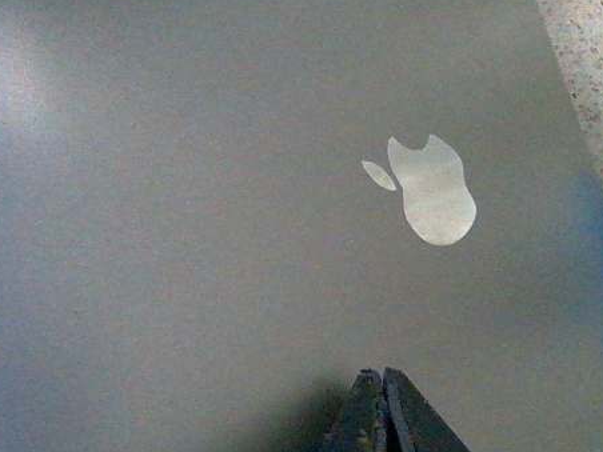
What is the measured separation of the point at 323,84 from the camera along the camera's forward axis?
0.408 ft

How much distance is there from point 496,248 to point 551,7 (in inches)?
5.77

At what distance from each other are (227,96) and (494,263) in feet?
0.275

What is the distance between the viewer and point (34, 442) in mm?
76

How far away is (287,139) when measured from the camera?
0.115m

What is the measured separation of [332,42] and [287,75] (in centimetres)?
1.9

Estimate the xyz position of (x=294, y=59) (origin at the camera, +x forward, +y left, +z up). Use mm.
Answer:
(122, 2, 37)

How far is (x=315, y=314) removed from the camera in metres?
0.106

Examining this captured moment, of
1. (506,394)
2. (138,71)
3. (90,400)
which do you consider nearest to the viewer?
(90,400)

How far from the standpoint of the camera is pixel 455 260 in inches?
5.21

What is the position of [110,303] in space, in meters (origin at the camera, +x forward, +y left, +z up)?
(0.087, 0.031, -0.013)

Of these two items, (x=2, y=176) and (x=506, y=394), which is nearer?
(x=2, y=176)

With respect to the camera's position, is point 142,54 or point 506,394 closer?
point 142,54

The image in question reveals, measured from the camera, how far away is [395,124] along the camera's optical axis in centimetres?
13.5

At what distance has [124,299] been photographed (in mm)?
89

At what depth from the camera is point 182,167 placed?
10.1 centimetres

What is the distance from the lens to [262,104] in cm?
11.4

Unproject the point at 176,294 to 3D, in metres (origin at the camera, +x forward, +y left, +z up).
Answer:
(0.093, 0.022, -0.012)

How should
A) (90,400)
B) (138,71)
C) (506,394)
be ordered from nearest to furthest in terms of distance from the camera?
(90,400) → (138,71) → (506,394)

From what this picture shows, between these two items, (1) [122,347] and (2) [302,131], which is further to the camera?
(2) [302,131]

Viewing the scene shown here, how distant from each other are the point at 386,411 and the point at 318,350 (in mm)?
23

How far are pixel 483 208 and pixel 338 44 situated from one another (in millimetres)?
60
